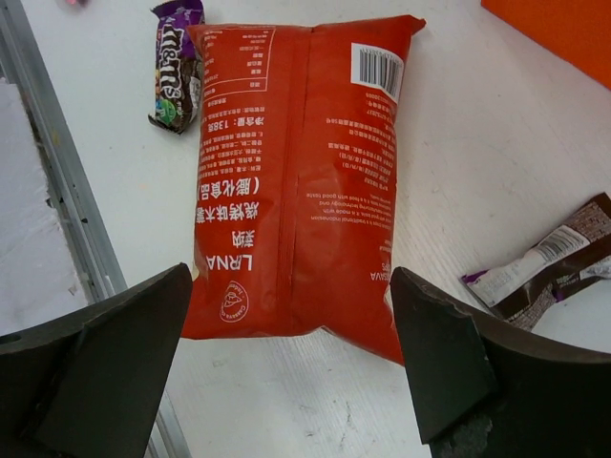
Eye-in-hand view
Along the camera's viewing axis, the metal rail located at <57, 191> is 390 millimeters out.
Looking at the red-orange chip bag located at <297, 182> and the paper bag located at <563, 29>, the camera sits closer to the red-orange chip bag.
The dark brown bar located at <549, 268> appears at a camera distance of 248 millimeters.
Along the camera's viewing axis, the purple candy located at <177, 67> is 336 millimeters out.
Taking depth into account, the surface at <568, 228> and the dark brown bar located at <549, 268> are 35 millimeters apart.
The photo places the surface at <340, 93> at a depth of 240 millimeters.
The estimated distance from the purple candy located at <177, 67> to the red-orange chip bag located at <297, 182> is 195 millimeters.
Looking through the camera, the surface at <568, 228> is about 258 millimeters away.
